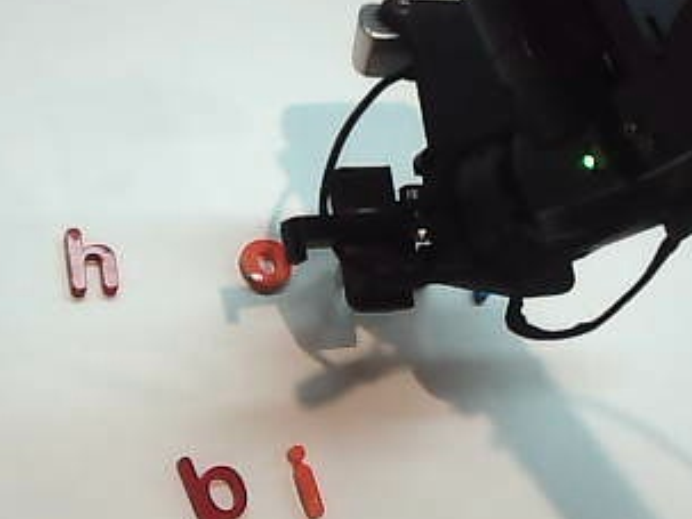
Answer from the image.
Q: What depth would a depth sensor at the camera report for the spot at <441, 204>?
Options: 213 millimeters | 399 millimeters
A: 399 millimeters
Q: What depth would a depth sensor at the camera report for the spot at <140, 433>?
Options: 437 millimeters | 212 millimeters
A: 437 millimeters
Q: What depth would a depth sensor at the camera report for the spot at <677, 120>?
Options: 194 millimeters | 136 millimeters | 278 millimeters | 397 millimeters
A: 278 millimeters
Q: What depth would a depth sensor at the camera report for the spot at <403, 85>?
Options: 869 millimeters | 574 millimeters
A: 574 millimeters
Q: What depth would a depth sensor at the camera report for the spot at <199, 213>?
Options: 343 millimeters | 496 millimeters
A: 496 millimeters
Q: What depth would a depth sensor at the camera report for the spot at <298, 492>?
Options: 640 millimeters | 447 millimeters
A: 447 millimeters
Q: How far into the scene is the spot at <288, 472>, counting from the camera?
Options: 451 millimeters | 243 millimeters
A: 451 millimeters
